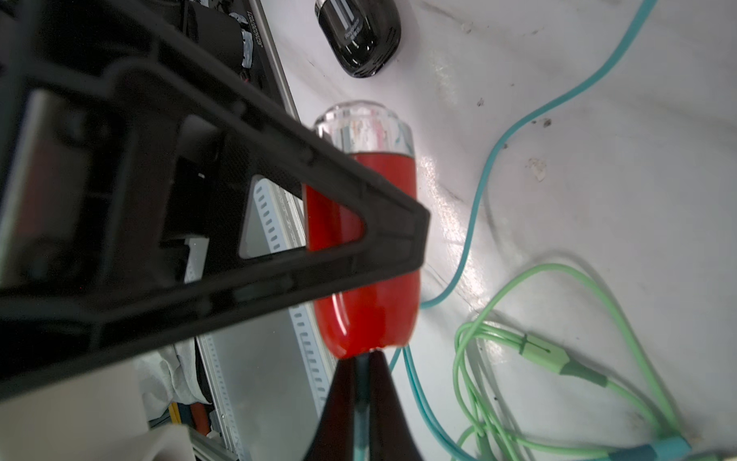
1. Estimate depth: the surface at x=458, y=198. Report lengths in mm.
approximately 193 millimeters
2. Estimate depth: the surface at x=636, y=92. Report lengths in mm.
approximately 130 millimeters
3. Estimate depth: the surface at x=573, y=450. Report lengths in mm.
approximately 174 millimeters
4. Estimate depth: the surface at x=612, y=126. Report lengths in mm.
approximately 137 millimeters
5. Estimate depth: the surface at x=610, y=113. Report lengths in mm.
approximately 137 millimeters
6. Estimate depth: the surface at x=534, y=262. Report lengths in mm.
approximately 172 millimeters
